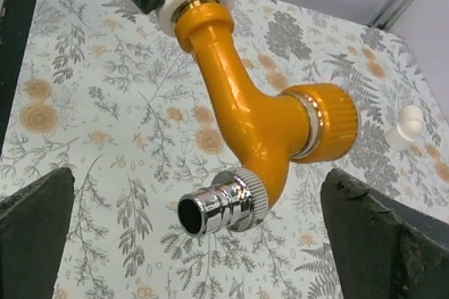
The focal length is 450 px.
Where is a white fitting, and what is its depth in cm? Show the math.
Location: (402, 136)
Endpoints: (393, 149), (419, 108)
Apparent span = √((419 − 393)² + (149 − 108)²) = 49 px
Actual span ≈ 7.3 cm
Distance from the camera = focal length × actual span ÷ apparent span = 450 × 7.3 ÷ 49 = 67.0 cm
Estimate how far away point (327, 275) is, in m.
0.500
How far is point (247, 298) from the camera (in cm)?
44.7
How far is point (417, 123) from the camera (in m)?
0.656
